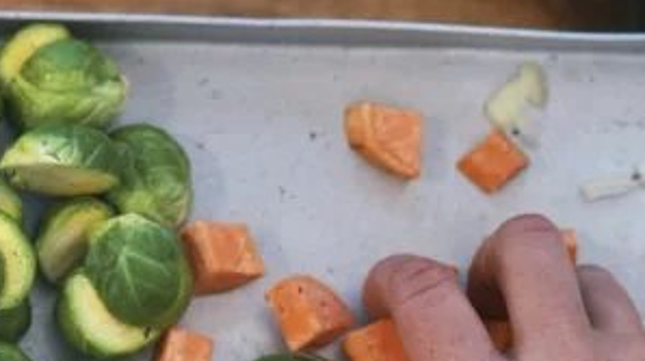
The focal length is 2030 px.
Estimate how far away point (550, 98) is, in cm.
58.7
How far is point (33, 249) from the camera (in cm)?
54.1
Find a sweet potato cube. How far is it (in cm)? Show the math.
Location: (308, 312)
Endpoints: (271, 288), (343, 333)
Span in pixels = sqrt((343 - 271)**2 + (333 - 288)**2) = 85 px
Physical span ~ 2.3 cm
Distance from the camera = focal length * physical span / span in pixels = 2030 * 2.3 / 85 = 54.9 cm
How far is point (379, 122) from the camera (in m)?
0.569
